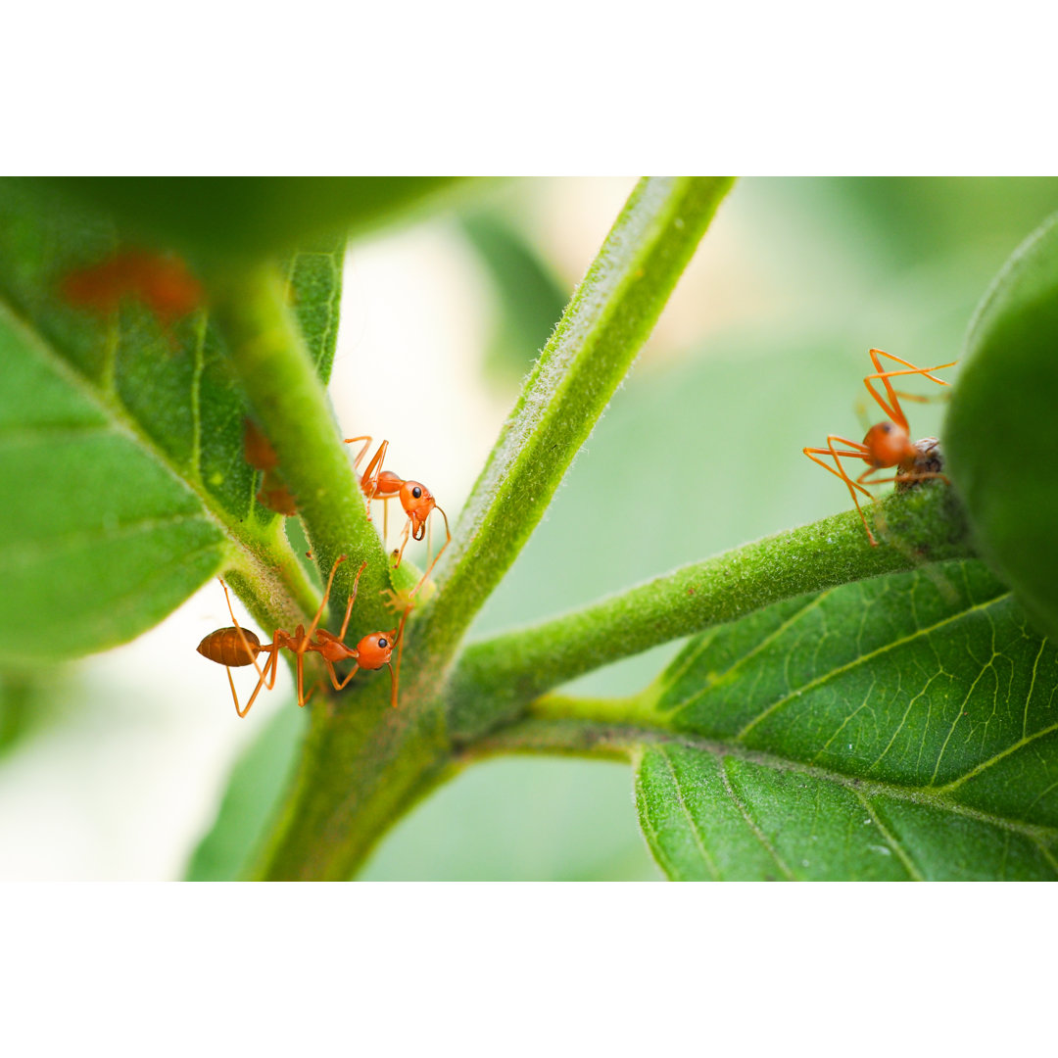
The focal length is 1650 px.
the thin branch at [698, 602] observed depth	0.073 meters
